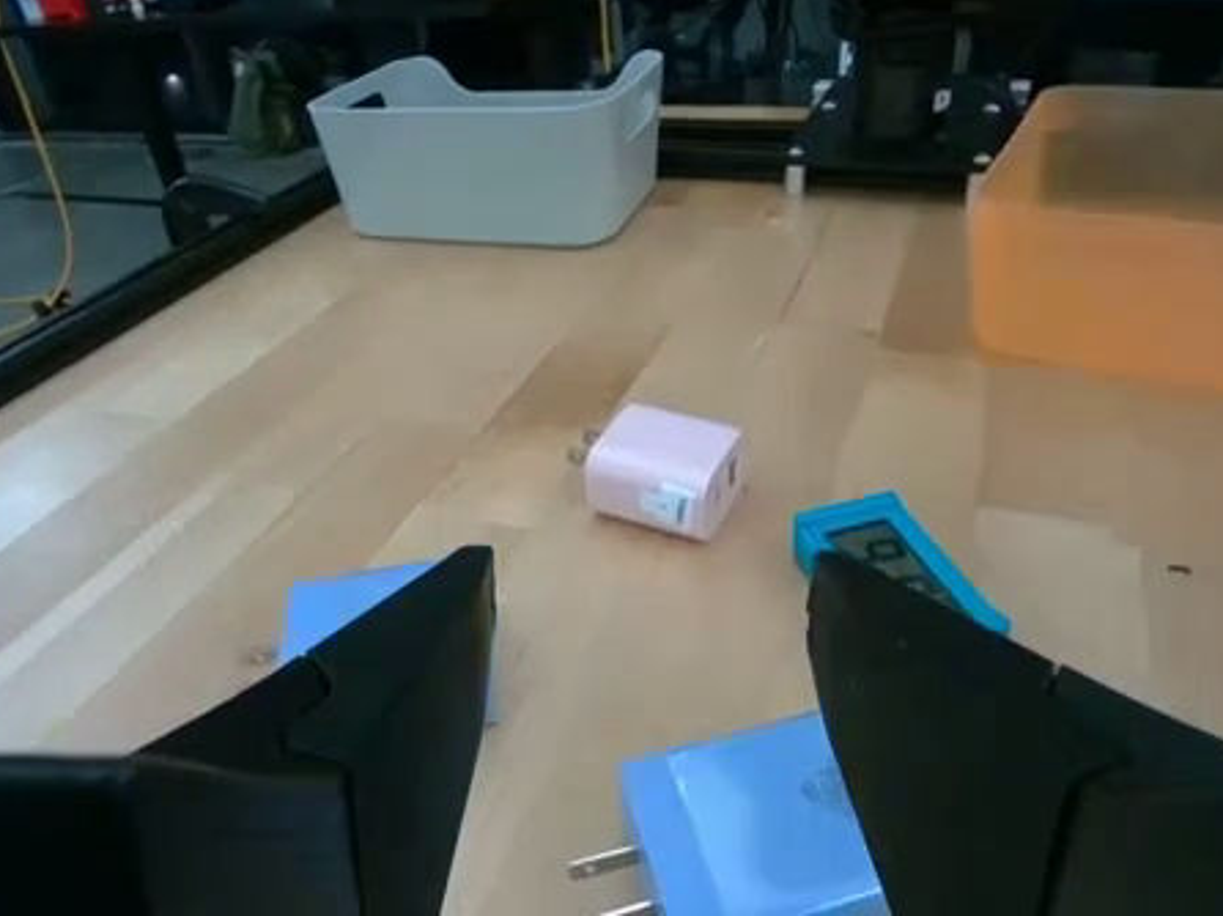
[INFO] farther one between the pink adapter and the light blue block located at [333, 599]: the pink adapter
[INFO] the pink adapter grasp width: 2 inches
